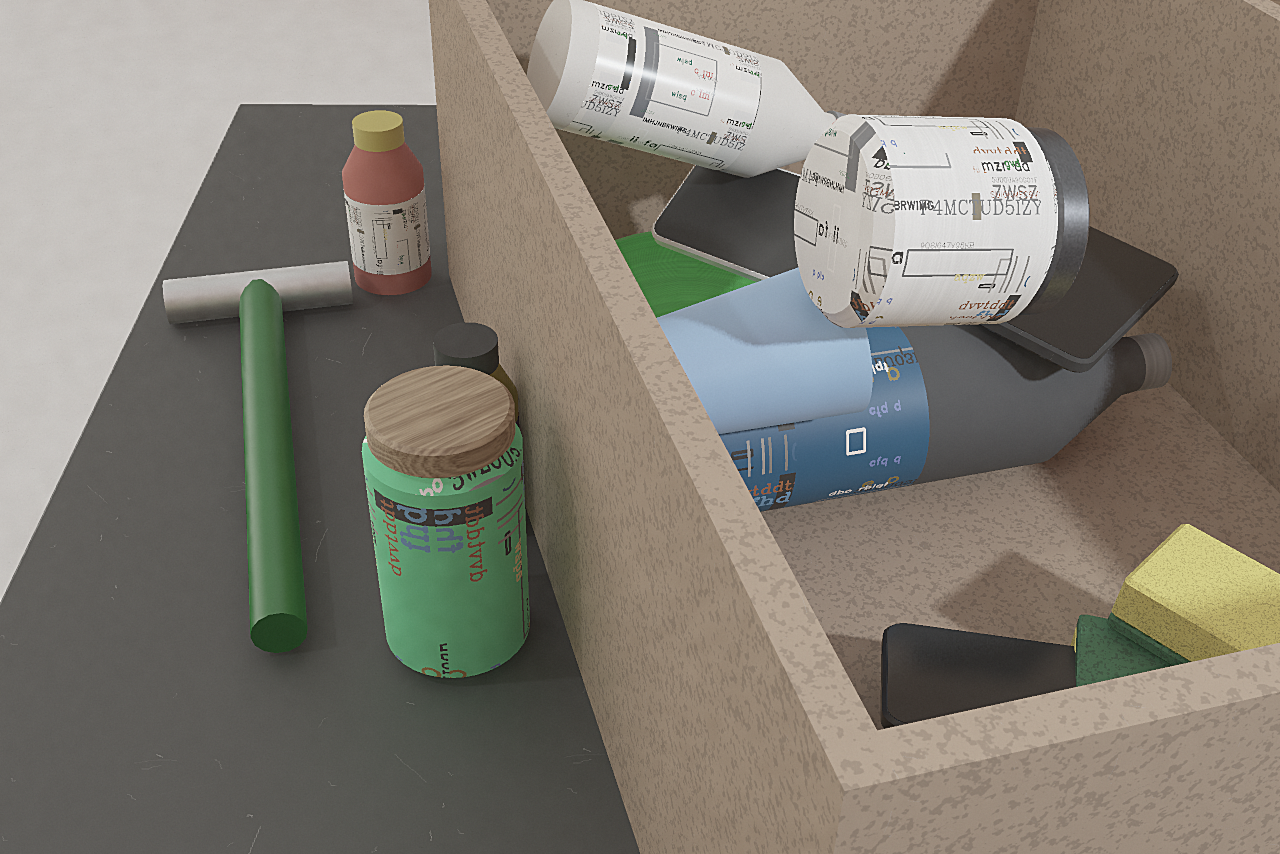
Q1. Which object, the hammer at 266,425 or the jar at 448,519, has more distance to the camera?
A1. the hammer

Q2. Depth of the bottle at 670,91 from the viewer, in cm? Say it as you would aloud.
A2. sixty-nine centimetres

Q3. Less than 40 centimetres from the camera: is that where the spot at 1093,197 is?
A3. no

Q4. Which is nearer to the camera, would you say: the spot at 894,21 or the spot at 363,560?
A4. the spot at 363,560

Q5. If I'm looking through this camera, how far away is the spot at 428,165, in cm? Say it as you would aloud.
A5. one hundred one centimetres

Q6. In the actual world, the jar at 448,519 is how far from the hammer at 266,425, in cm? Say it as you would aloud.
A6. twenty-one centimetres

Q7. What's the distance to the spot at 279,415 from the camera position, in cm? Say it as you would aloud.
A7. seventy-two centimetres

